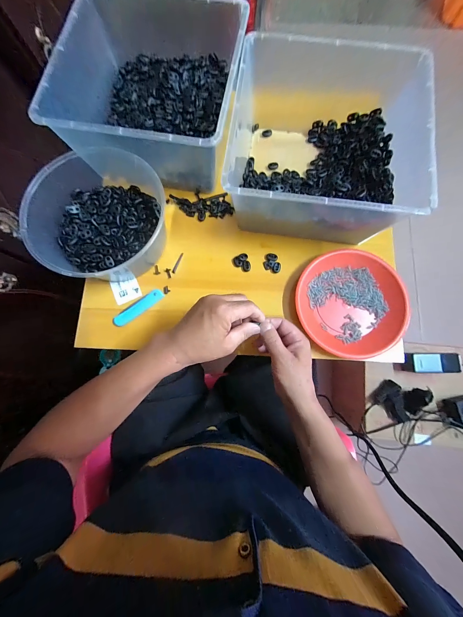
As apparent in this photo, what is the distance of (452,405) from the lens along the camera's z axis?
625 millimetres

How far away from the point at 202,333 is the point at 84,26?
59.5cm

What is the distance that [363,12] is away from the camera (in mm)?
1463

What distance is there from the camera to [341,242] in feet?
1.470

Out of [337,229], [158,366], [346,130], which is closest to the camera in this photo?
[158,366]

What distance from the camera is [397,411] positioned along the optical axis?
641 millimetres

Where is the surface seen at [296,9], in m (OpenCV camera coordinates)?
(0.371, -1.707, 1.326)

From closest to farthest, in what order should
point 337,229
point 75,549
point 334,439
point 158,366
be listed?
1. point 75,549
2. point 158,366
3. point 334,439
4. point 337,229

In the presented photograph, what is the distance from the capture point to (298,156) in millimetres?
502

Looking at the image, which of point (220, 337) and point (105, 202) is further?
point (105, 202)

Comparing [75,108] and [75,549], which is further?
[75,108]

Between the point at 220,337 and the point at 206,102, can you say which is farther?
the point at 206,102

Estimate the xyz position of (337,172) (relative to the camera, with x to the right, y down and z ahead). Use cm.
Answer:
(21.2, -27.1, 46.4)

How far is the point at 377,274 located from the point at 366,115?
319 millimetres

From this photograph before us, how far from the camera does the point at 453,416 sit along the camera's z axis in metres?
0.628

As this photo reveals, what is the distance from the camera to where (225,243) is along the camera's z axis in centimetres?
46.5

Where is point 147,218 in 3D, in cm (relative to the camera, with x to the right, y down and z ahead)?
(-15.8, -17.0, 43.9)

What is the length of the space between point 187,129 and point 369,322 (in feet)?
1.641

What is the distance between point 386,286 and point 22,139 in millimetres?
747

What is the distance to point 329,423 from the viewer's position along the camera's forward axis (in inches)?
12.87

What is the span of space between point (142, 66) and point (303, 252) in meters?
0.515

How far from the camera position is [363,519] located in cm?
31.5

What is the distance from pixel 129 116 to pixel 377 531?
822 millimetres
